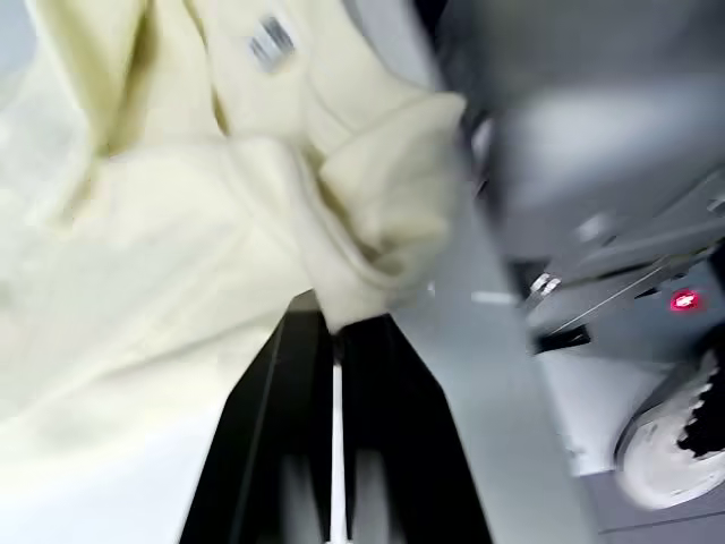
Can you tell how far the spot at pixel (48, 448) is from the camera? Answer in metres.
around 0.136 metres
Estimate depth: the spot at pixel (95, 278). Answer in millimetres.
around 147 millimetres
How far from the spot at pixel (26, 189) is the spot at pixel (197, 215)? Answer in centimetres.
around 10.2 centimetres
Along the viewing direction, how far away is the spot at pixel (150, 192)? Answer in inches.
around 5.5 inches
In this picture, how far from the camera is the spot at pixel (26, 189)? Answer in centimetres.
around 16.1 centimetres
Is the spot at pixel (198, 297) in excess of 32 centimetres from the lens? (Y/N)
N
